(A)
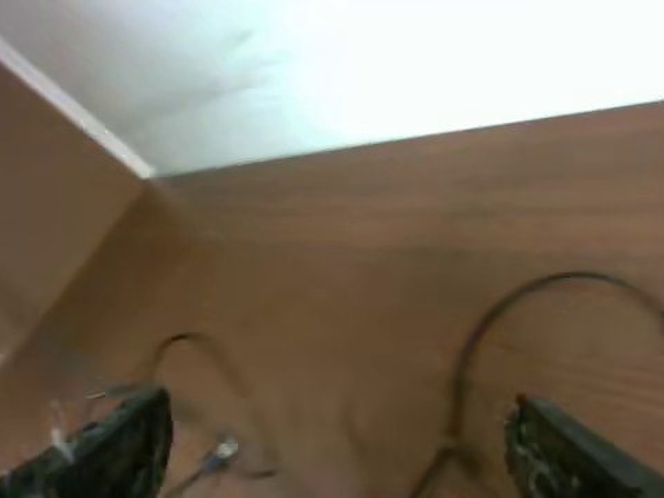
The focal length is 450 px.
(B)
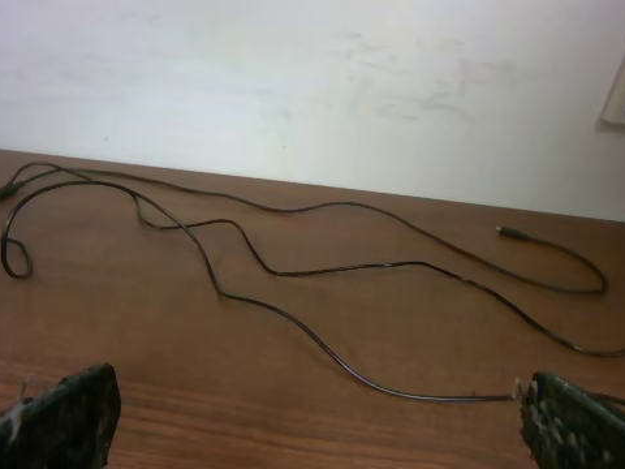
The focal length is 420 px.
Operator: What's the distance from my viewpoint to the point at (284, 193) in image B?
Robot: Somewhere near 58.9 cm.
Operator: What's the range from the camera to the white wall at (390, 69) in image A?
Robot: Somewhere near 44.3 cm.
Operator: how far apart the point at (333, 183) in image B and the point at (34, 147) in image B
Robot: Roughly 45.5 cm.
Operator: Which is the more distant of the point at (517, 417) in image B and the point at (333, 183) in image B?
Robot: The point at (333, 183) in image B is further away.
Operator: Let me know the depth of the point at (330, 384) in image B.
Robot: That's 30.7 cm.
